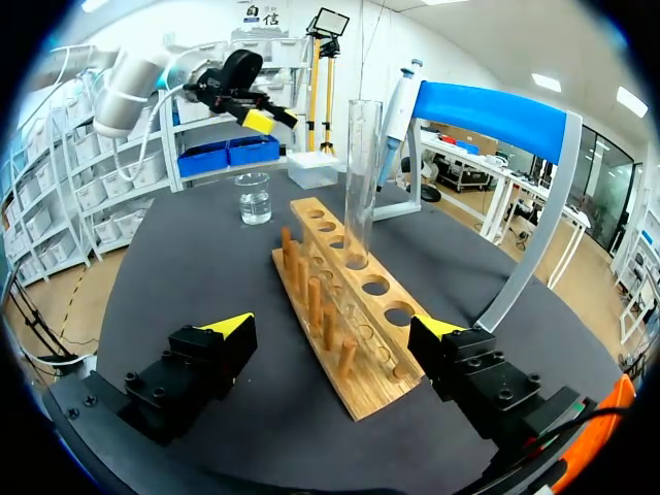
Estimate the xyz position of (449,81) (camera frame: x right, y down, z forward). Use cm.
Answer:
(191.4, -265.5, 252.7)

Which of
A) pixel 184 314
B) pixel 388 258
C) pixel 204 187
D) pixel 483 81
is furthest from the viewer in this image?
pixel 483 81

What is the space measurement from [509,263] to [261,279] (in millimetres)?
425

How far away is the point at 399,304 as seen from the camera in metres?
0.14

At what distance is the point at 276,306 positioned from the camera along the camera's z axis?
237 mm

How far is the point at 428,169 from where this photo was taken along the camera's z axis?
2.55 meters

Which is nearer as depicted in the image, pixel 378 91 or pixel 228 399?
pixel 228 399

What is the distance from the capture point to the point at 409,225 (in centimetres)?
40.2

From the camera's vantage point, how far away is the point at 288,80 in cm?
128.5

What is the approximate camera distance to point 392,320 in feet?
0.74

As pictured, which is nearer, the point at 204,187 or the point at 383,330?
the point at 383,330

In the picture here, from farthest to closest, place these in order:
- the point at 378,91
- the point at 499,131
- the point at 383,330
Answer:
the point at 378,91 → the point at 499,131 → the point at 383,330

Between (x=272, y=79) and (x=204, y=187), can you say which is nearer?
(x=204, y=187)

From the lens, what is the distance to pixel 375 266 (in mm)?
174

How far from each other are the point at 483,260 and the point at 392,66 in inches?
115.49

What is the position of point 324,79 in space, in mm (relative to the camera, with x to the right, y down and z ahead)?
(-108, -1700, 1840)

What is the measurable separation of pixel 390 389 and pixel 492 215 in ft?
6.00

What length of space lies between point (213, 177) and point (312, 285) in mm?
2078

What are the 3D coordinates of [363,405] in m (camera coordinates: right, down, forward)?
(0.023, 0.132, 0.137)

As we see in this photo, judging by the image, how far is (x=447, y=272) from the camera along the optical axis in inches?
11.48

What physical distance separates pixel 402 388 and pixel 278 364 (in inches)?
4.55

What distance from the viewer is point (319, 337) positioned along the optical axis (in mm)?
193

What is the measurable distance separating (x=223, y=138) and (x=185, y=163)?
67.5 centimetres
